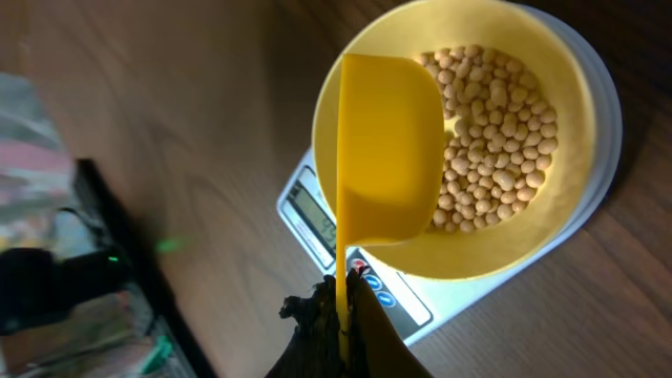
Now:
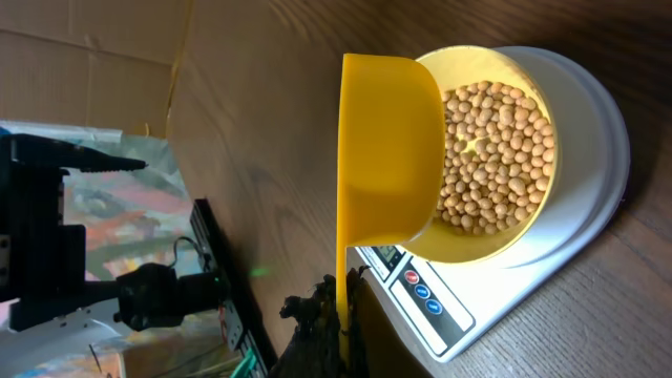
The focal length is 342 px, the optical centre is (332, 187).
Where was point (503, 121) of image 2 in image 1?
[493, 99]
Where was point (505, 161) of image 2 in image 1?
[492, 149]
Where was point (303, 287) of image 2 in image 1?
[225, 264]
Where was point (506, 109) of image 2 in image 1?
[498, 85]
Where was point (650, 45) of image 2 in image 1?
[653, 19]
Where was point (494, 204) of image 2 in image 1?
[475, 199]
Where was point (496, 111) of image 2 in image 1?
[485, 87]
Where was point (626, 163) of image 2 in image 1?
[617, 157]
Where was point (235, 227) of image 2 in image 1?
[133, 194]
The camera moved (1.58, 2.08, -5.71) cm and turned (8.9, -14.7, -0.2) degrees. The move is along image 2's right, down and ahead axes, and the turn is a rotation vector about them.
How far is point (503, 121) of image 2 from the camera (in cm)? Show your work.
In image 1: (493, 99)
Lens distortion: small
Without the rotation = (493, 99) rotated by (-8.9, 14.7, 0.2) degrees = (611, 145)
Disparity in x = 611 - 503 = 108 px
Pixels from centre = 611 - 332 = 279 px
Depth = (focal length * move right - pixels from centre * move ahead) / disparity = (342 * 1.58 - 279 * (-5.71)) / 108 = (540.36 - (-1593.09)) / 108 = 2133.45 / 108 = 19.8 cm
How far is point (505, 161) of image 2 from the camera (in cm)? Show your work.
In image 1: (492, 149)
Lens distortion: small
Without the rotation = (492, 149) rotated by (-8.9, 14.7, 0.2) degrees = (615, 201)
Disparity in x = 615 - 505 = 110 px
Pixels from centre = 615 - 332 = 283 px
Depth = (focal length * move right - pixels from centre * move ahead) / disparity = (342 * 1.58 - 283 * (-5.71)) / 110 = (540.36 - (-1615.93)) / 110 = 2156.29 / 110 = 19.6 cm
